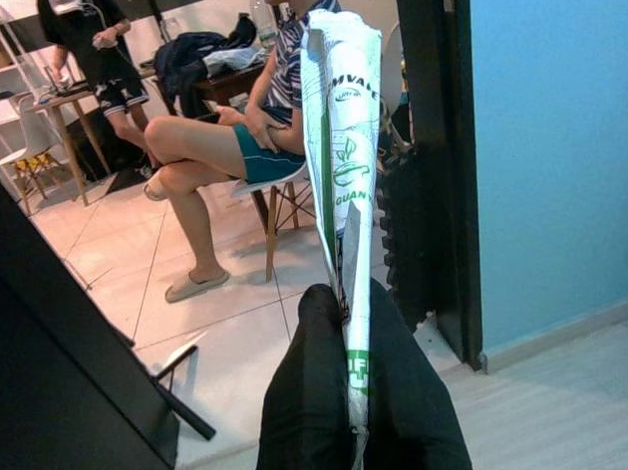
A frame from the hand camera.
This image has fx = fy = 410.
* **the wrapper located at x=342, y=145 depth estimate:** 11.0 centimetres.
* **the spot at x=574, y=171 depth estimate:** 76.3 centimetres.
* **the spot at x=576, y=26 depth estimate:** 62.4 centimetres.
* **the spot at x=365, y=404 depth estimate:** 6.7 centimetres.
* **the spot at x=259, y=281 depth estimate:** 154.0 centimetres.
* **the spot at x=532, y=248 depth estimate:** 83.6 centimetres.
